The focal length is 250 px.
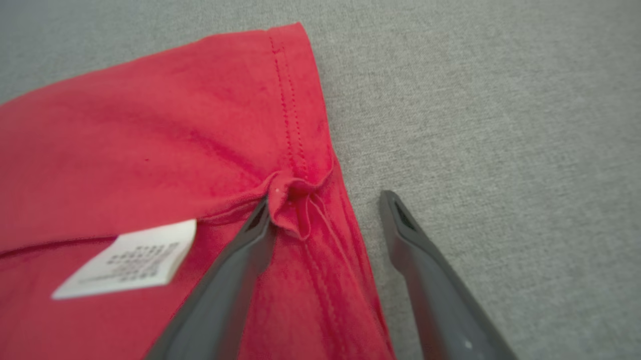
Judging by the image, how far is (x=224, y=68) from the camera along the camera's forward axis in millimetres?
113

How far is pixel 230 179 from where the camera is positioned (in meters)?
0.105

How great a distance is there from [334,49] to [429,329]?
13.1 centimetres

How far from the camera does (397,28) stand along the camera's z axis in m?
0.136

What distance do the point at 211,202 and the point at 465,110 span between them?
0.388ft

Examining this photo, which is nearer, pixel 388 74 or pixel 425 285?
pixel 425 285

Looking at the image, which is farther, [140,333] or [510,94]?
[510,94]

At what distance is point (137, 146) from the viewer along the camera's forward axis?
0.110 m

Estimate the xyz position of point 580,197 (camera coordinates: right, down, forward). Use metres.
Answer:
(0.102, 0.007, 0.093)

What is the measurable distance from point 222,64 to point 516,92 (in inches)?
5.42

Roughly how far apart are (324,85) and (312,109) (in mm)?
21

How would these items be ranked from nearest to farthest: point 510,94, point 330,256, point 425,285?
point 425,285
point 330,256
point 510,94

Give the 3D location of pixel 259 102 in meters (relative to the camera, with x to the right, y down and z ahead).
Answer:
(-0.027, -0.035, 0.111)

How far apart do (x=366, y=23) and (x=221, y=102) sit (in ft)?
0.307

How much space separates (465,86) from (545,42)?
5.8 cm

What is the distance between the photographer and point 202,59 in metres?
0.115

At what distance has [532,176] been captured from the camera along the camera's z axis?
0.320 feet

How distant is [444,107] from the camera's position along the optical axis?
0.112 metres

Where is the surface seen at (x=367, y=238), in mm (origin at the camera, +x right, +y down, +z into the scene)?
(18, 23, 95)

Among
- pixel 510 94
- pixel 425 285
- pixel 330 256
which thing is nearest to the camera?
pixel 425 285

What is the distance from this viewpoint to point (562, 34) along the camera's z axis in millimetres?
127

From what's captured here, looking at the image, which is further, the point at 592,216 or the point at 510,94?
the point at 510,94

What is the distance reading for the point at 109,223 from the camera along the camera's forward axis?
0.334ft
